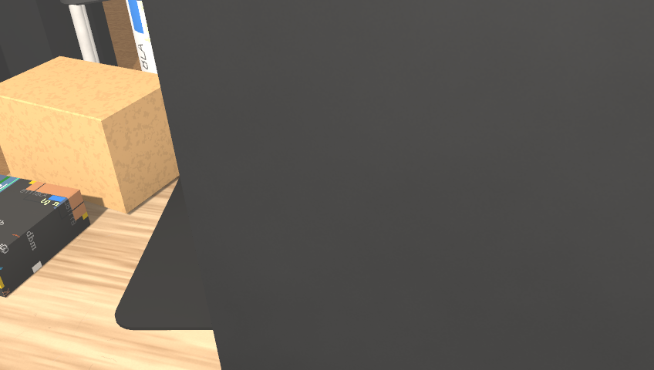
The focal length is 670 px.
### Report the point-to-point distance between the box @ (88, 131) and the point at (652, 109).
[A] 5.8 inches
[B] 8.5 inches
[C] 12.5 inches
[C] 12.5 inches

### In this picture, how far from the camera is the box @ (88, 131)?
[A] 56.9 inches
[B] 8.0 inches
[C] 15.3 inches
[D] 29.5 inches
[C] 15.3 inches

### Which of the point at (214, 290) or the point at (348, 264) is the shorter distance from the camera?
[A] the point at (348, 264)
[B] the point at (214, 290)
[A] the point at (348, 264)

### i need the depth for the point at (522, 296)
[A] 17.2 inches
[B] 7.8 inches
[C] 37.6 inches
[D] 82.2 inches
[B] 7.8 inches

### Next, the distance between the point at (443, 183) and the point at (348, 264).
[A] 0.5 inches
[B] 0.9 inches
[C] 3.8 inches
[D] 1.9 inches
[D] 1.9 inches

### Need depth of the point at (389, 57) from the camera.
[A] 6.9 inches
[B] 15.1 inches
[A] 6.9 inches

